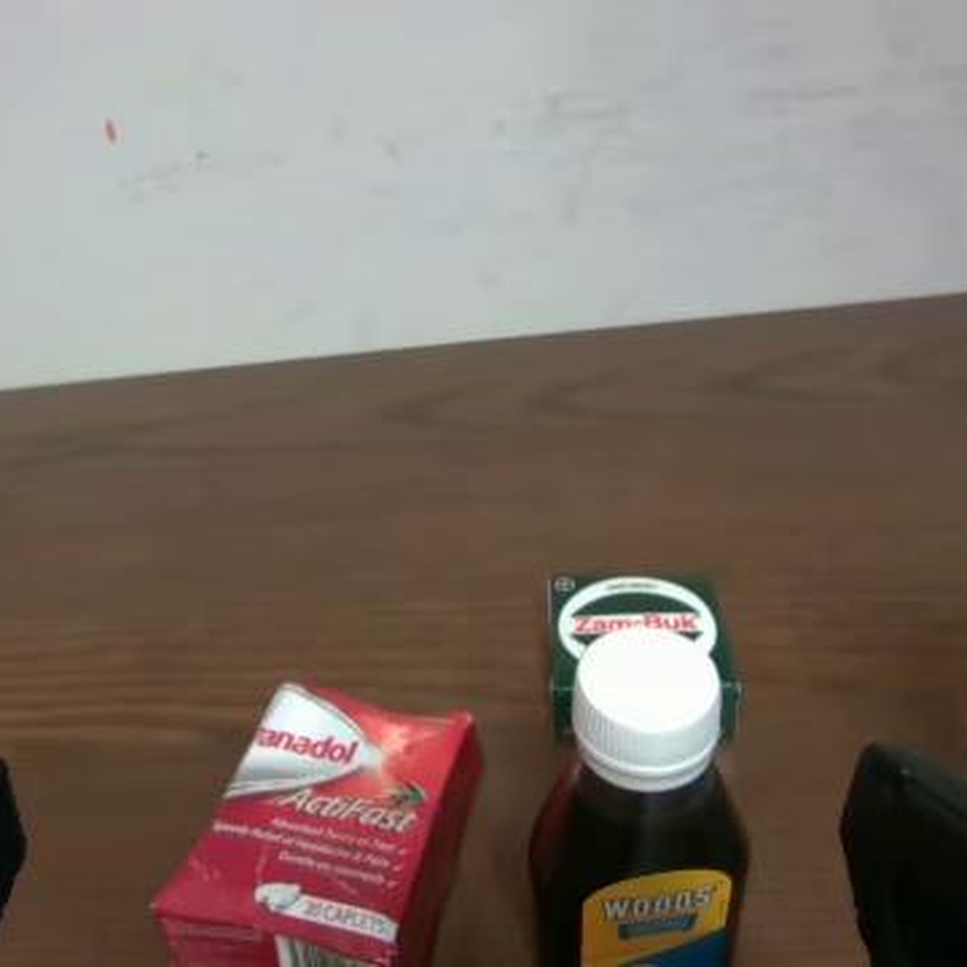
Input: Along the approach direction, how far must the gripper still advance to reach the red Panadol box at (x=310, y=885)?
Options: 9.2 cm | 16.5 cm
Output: 9.2 cm
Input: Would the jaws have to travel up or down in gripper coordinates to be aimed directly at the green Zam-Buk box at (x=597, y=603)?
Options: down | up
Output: down
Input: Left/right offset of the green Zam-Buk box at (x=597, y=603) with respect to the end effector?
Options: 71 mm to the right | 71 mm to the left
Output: 71 mm to the right
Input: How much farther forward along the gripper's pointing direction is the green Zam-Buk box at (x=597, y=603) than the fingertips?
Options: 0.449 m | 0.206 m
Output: 0.206 m
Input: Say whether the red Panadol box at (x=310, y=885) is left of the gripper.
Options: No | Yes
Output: Yes
